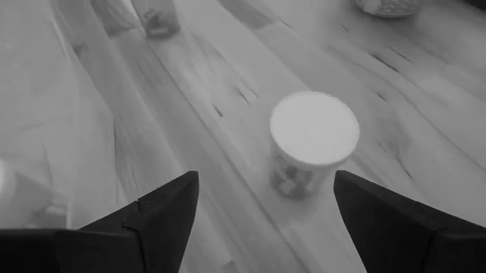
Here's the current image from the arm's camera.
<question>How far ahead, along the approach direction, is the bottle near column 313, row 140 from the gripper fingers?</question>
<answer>0.8 inches</answer>
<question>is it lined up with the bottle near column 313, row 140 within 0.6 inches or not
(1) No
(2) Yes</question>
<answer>1</answer>
